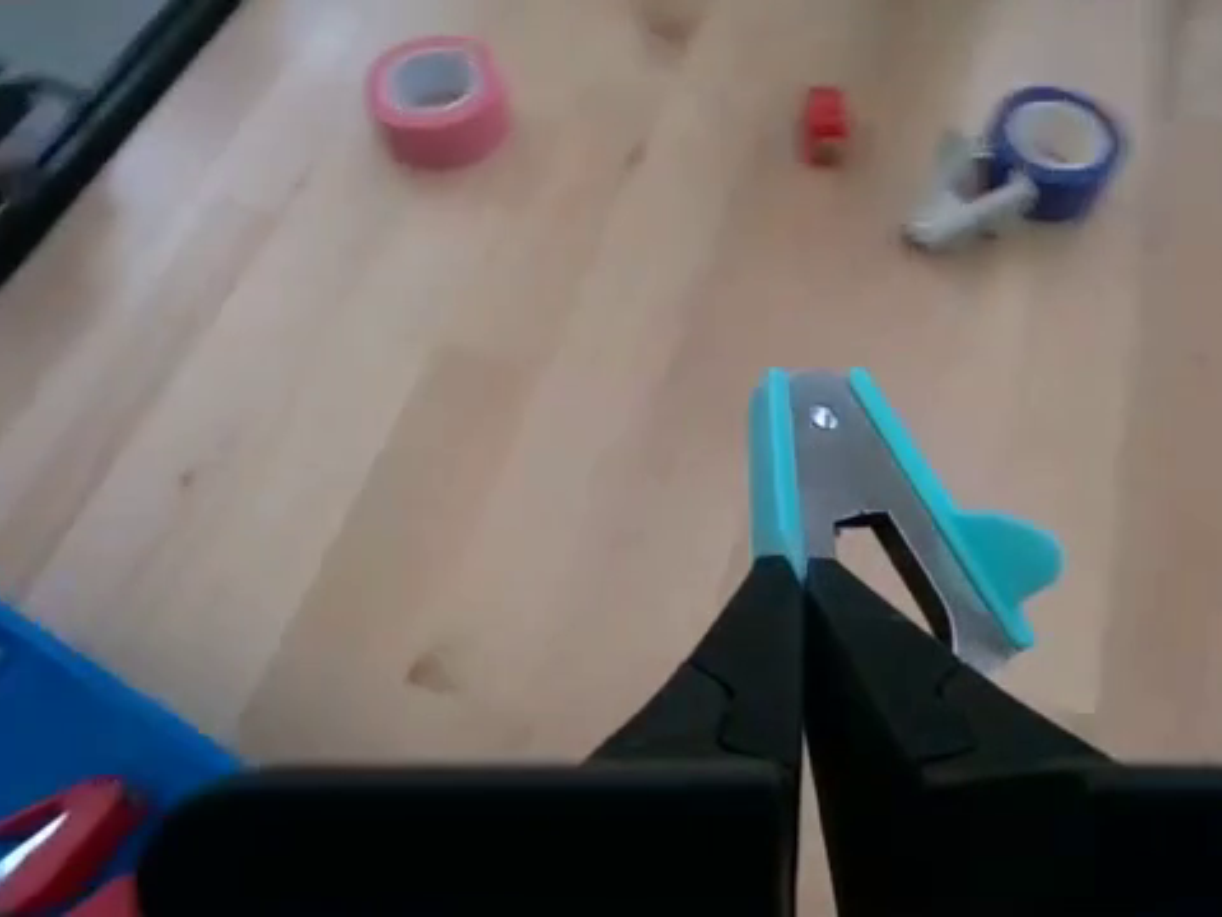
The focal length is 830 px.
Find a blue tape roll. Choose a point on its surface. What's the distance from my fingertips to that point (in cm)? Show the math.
Where the fingertips would meet: at (804, 597), depth ≈ 10.9 cm
Blue tape roll: at (1052, 131), depth ≈ 37.8 cm
Forward = object depth − fingertip depth = 37.8 − 10.9 = 26.9 cm
Right of the fingertips ≈ 14.1 cm
Down from the fingertips ≈ -16.8 cm
Total distance = √(forward² + right² + down²) = √(26.9² + 14.1² + (-16.8)²) = 34.7 cm
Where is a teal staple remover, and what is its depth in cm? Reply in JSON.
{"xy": [843, 475], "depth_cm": 12.8}
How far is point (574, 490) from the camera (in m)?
0.315
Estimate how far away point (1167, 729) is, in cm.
28.5
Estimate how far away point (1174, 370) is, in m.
0.350
